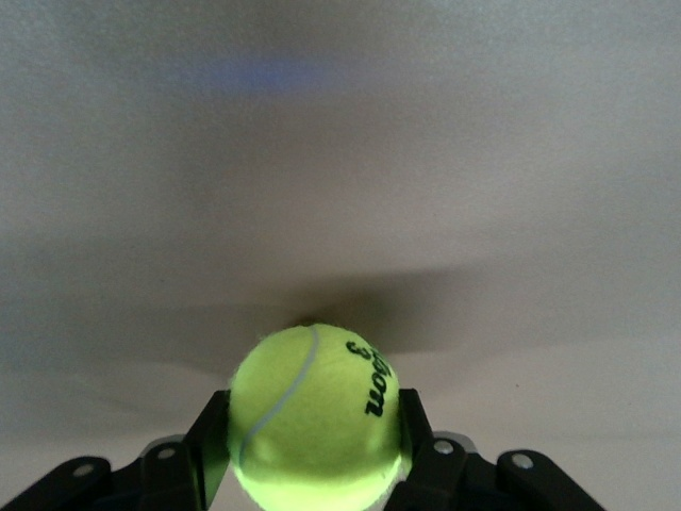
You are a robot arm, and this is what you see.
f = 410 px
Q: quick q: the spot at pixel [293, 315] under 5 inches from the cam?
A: nope
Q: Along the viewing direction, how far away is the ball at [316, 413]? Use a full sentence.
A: The z-distance from the camera to the ball at [316, 413] is 4.9 inches.
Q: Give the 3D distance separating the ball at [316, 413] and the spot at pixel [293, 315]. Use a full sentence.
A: The distance from the ball at [316, 413] to the spot at pixel [293, 315] is 2.0 inches.
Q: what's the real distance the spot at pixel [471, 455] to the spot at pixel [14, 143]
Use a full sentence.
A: The estimated distance from the spot at pixel [14, 143] to the spot at pixel [471, 455] is 6.5 inches.
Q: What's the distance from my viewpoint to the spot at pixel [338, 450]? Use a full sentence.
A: The estimated depth of the spot at pixel [338, 450] from the camera is 4.9 inches.
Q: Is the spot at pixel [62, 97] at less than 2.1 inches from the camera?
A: nope
